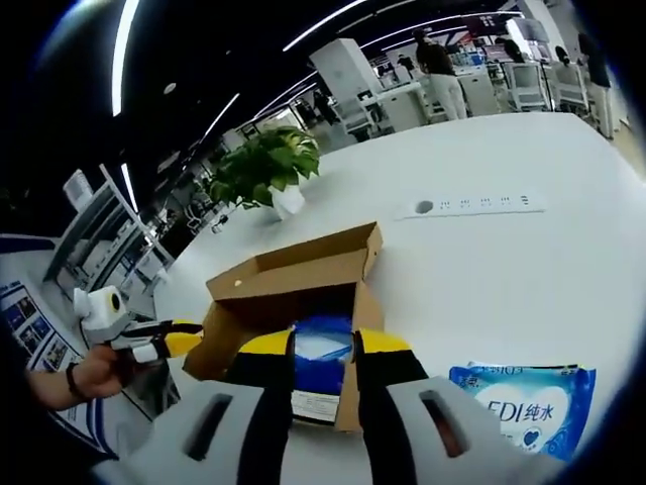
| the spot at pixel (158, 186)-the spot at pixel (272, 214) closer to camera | spot at pixel (272, 214) |
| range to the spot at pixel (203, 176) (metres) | 5.206 |
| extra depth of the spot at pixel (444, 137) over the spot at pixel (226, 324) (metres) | 0.214 |
